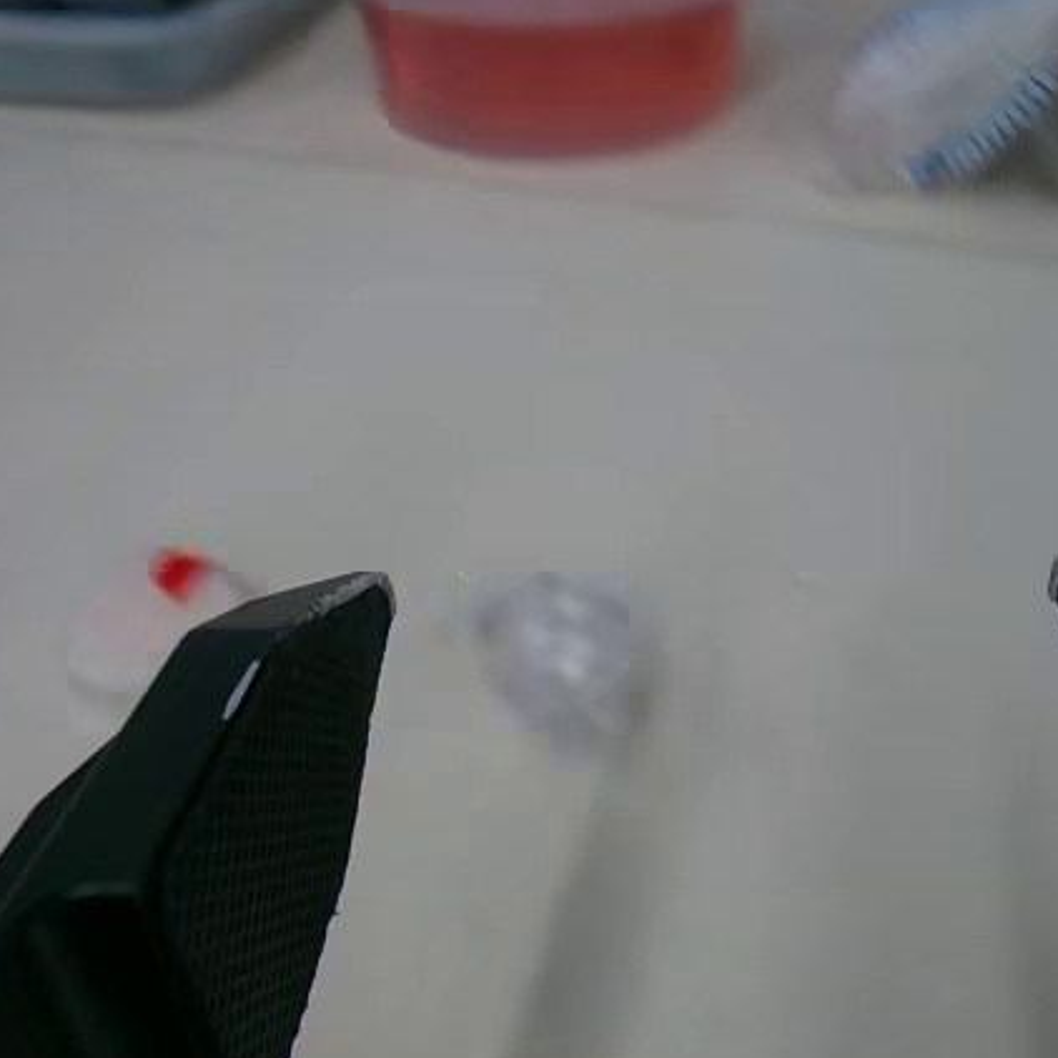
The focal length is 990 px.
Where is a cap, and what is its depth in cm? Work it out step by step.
Pixel: (151, 630)
Edges: (71, 681), (213, 558)
Span in the image = sqrt((213 - 71)**2 + (681 - 558)**2) = 188 px
Real span ~ 3.9 cm
Depth = focal length * real span / span in the image = 990 * 3.9 / 188 = 20.5 cm
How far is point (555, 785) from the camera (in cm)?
18.3
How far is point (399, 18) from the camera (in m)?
0.36
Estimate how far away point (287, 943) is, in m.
0.07
